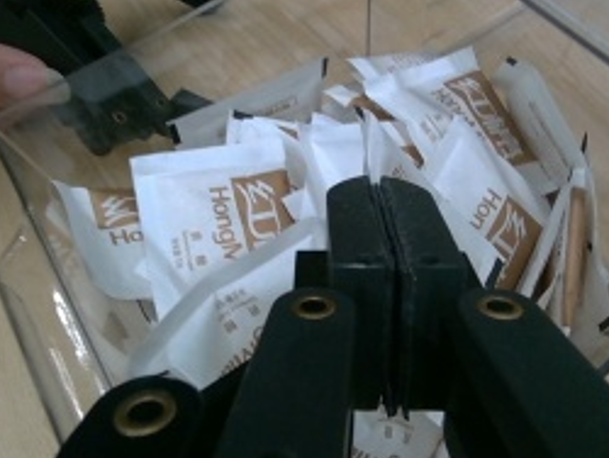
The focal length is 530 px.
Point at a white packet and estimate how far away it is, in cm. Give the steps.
Location: (213, 191)
Edges: (145, 235), (287, 213)
Apparent size = sqrt((287 - 145)^2 + (235 - 213)^2) = 144 px
Real size ≈ 4.4 cm
Distance = focal length * real size / apparent size = 530 * 4.4 / 144 = 16.2 cm
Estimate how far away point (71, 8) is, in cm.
20.8
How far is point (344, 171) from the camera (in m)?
0.170
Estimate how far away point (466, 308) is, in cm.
7.2
